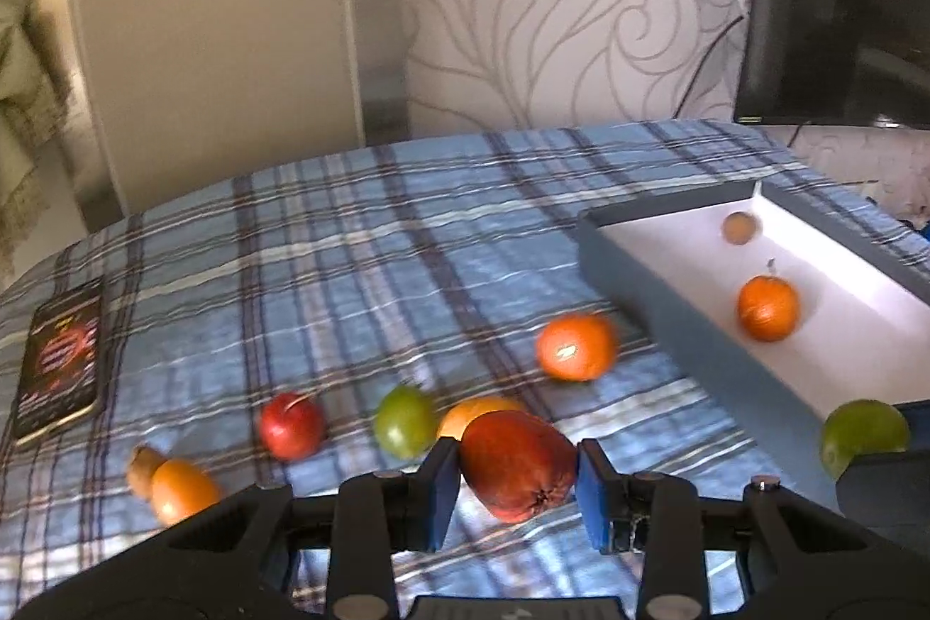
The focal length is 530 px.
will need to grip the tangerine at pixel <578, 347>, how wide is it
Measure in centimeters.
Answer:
4.0 cm.
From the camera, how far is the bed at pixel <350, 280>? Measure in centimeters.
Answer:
33.4 cm.
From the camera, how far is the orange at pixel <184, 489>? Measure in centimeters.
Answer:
18.1 cm.
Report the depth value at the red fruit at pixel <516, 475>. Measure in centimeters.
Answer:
13.2 cm.
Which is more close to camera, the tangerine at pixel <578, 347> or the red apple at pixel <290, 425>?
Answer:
The red apple.
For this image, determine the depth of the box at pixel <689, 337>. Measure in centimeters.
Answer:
25.3 cm.
